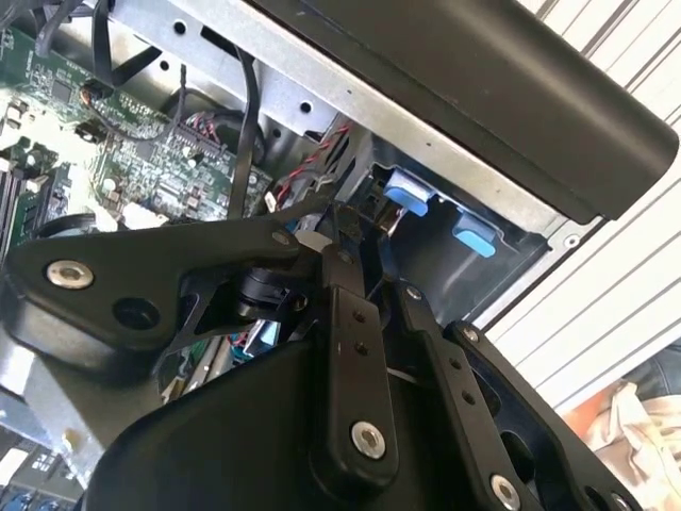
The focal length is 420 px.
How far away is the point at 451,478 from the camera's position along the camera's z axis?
69 mm

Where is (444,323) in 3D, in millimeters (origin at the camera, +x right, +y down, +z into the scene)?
(47, 31, 191)

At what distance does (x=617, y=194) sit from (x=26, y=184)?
0.346m

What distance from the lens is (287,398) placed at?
7.3cm

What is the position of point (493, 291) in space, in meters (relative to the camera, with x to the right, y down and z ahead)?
(0.061, 0.015, 0.167)

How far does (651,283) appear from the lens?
13.83 inches

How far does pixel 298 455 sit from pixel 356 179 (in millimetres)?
107

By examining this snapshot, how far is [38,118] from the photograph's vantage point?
0.278m

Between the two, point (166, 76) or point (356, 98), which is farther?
point (166, 76)

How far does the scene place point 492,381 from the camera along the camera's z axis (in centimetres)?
10.5

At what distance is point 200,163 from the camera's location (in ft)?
0.950

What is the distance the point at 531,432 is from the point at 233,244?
8.0cm

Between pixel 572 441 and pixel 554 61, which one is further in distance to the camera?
pixel 554 61

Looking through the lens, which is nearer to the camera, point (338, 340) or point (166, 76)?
point (338, 340)

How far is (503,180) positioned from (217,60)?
0.130 metres

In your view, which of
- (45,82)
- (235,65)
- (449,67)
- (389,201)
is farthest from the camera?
(45,82)

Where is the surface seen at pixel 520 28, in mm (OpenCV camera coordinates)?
(49, -61, 113)

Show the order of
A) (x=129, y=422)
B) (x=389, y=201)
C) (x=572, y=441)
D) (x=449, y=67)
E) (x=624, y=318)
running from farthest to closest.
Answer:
(x=624, y=318)
(x=389, y=201)
(x=449, y=67)
(x=572, y=441)
(x=129, y=422)

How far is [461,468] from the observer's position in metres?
0.068

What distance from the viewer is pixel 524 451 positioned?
9.4 centimetres

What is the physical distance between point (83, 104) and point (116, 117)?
0.021 m

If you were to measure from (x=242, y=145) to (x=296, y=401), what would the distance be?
0.151 metres

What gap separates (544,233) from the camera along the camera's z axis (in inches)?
5.55
